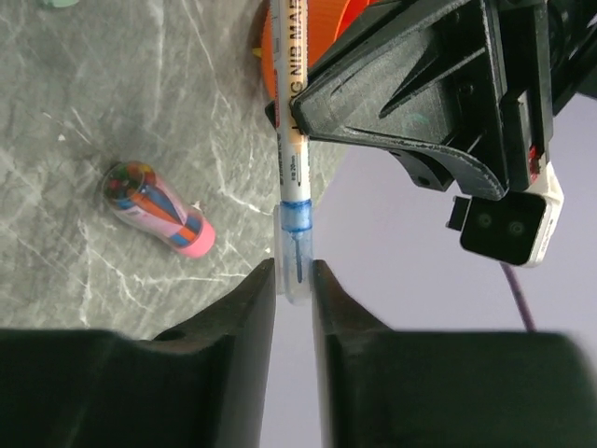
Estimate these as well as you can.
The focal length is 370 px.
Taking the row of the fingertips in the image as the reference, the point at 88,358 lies below it.
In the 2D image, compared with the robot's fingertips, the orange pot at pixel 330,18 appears higher.
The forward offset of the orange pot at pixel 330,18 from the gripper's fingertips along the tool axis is 269 mm.
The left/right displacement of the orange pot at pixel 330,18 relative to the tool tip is 26 mm right.
